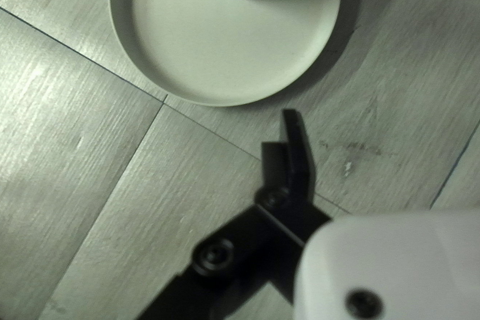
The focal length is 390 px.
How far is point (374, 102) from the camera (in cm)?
41.8
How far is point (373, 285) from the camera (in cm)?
7.1
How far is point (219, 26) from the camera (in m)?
0.435
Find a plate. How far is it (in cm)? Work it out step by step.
Location: (221, 46)
Opposite edges: (112, 17), (336, 17)
Span in pixels = 336 − 112 = 224 px
Actual span ≈ 24.2 cm
Depth = focal length × actual span ÷ span in pixels = 390 × 24.2 ÷ 224 = 42.1 cm
